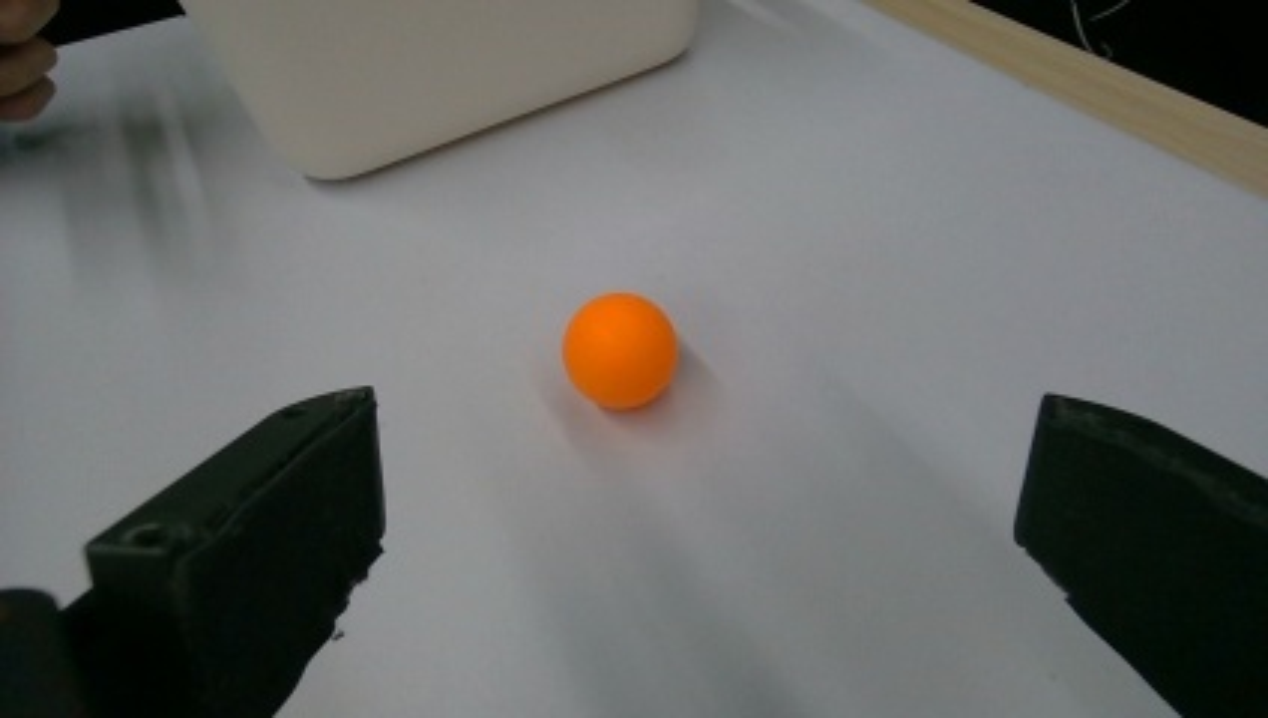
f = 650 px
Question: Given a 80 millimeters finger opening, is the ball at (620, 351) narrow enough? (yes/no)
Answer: Yes

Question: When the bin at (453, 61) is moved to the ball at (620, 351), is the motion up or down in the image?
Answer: Down

